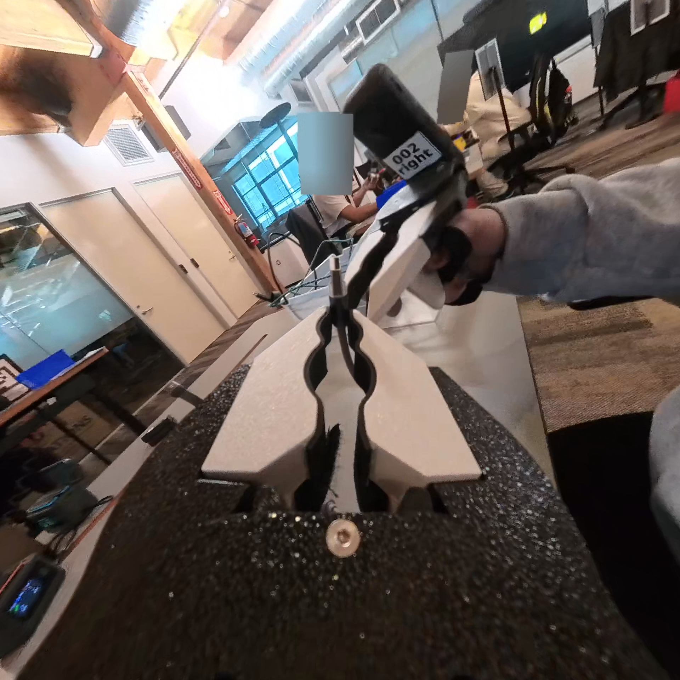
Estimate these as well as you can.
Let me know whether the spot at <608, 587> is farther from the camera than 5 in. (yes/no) yes
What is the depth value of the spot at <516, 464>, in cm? That's 6.6 cm.
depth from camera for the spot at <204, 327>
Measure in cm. It's 447.7 cm away.
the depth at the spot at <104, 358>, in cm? I'd estimate 339.1 cm.
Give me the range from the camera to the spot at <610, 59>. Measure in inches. That's 109.1 in.
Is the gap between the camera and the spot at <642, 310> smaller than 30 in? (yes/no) no
